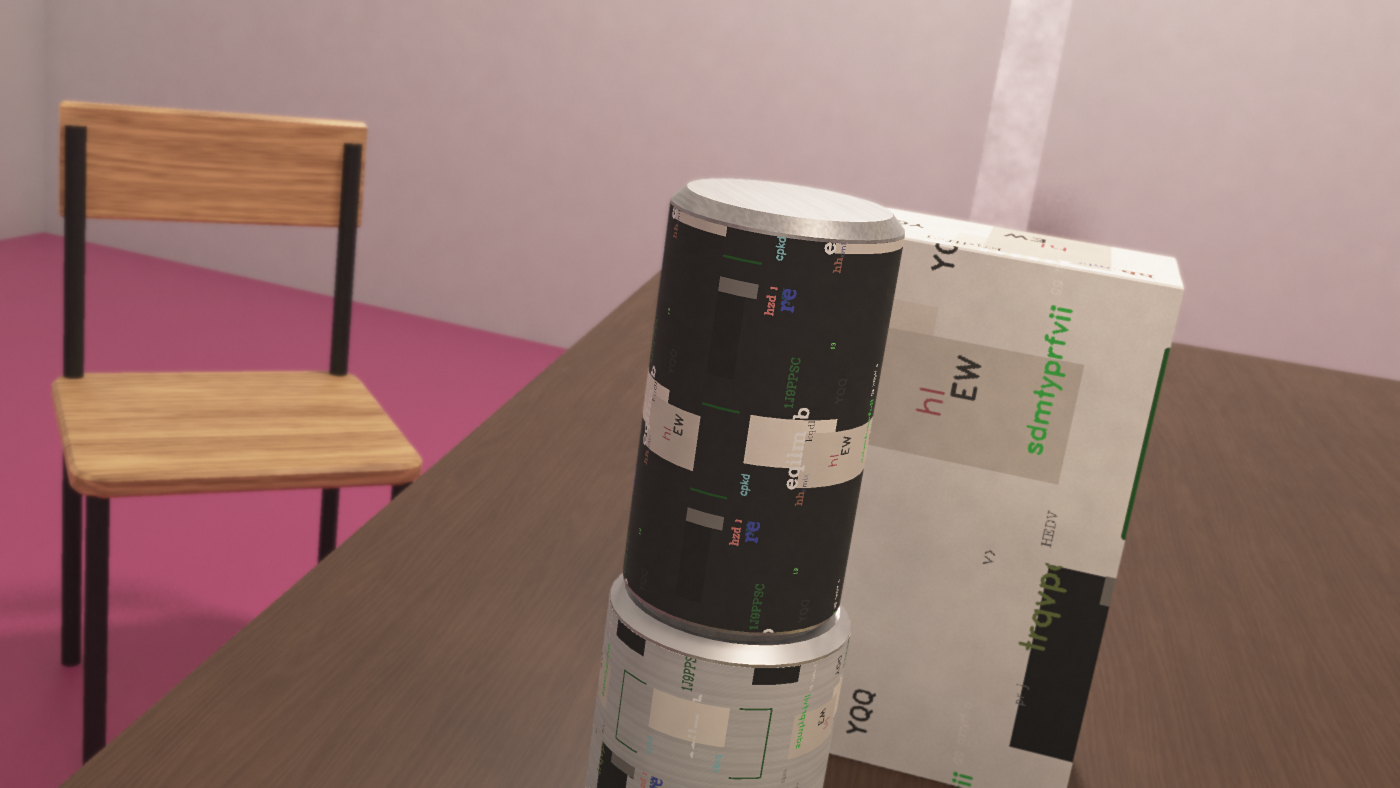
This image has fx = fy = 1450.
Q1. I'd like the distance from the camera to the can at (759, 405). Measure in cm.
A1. 38.8

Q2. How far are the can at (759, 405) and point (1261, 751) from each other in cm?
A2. 36.1

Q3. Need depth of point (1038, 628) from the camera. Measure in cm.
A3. 53.9

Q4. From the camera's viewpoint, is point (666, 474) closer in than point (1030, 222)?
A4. Yep.

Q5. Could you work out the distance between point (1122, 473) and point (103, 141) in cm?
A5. 182.1

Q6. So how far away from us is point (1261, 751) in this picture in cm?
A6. 62.5

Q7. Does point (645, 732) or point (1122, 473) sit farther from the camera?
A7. point (1122, 473)

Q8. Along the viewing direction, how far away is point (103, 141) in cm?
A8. 200.7

